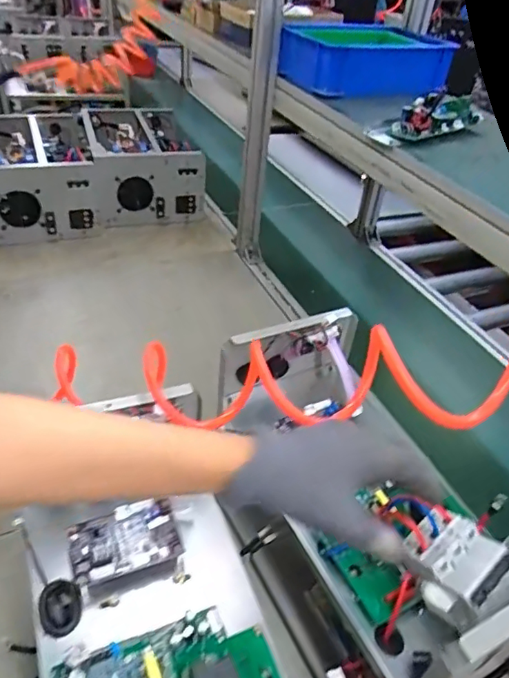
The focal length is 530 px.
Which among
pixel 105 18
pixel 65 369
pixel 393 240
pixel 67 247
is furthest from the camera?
pixel 105 18

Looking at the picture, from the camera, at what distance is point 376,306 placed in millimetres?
1283

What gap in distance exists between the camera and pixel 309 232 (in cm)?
140.8

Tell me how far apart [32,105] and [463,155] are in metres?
1.347

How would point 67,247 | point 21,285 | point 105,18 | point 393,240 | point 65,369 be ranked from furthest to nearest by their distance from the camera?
point 105,18 → point 393,240 → point 67,247 → point 21,285 → point 65,369

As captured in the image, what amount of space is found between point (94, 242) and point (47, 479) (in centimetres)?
103.8

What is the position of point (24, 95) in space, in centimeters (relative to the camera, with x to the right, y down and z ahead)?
(-67.4, -71.5, 155.0)

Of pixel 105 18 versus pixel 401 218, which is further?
pixel 105 18

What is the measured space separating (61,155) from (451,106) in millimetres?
886

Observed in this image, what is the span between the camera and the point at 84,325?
1033mm

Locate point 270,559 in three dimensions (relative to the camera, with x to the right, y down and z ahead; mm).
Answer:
(20, 278, 665)

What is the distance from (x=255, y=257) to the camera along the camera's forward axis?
1.268 meters

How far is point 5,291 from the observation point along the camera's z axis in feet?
3.481

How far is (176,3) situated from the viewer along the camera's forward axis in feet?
5.030

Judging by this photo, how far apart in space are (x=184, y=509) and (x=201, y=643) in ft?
0.398

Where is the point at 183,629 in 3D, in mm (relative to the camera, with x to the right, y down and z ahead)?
(-56, 227, 412)

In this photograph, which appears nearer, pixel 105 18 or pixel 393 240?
pixel 393 240

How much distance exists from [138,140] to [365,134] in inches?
29.70

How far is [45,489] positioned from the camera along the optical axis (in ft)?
1.005

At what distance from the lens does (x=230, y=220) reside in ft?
4.712

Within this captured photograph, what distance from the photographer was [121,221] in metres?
1.310

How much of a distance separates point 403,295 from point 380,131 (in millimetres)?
527

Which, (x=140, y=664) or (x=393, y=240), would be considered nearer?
(x=140, y=664)
